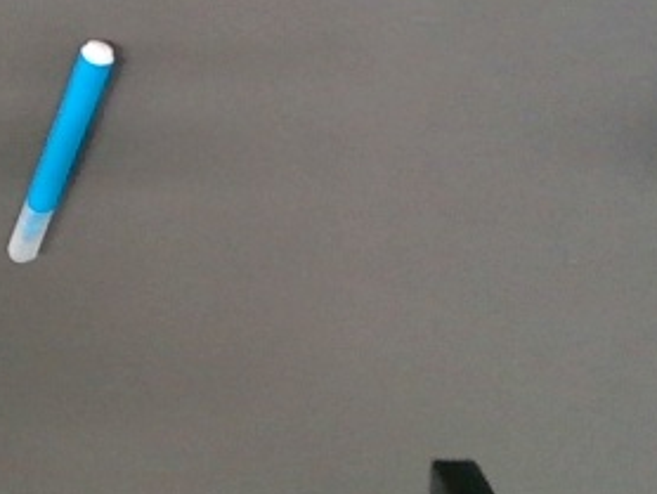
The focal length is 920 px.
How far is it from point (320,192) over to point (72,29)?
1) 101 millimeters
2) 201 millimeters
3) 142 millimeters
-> 3)
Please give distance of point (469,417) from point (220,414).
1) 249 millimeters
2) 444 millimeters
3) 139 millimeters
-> 3)
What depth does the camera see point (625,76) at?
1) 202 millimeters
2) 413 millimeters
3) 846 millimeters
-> 2)
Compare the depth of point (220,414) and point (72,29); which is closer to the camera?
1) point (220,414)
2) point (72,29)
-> 2)
